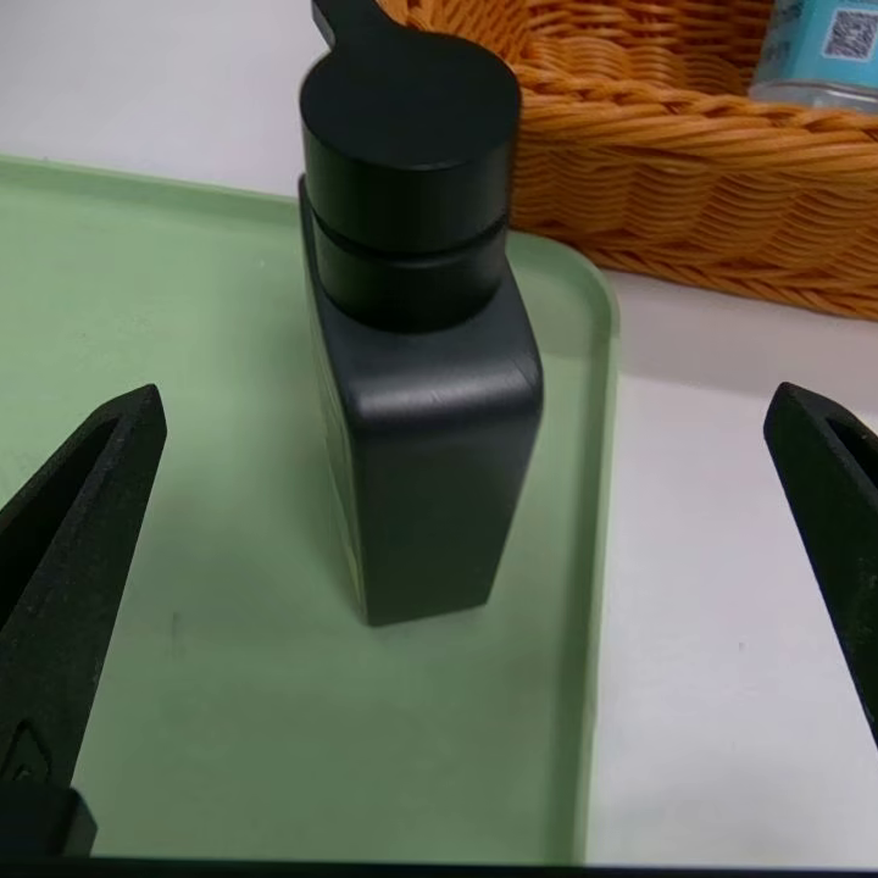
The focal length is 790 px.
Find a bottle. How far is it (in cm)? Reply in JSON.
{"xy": [428, 355], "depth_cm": 13.2}
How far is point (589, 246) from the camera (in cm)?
27.6
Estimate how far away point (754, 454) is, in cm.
24.6
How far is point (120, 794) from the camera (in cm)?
18.9
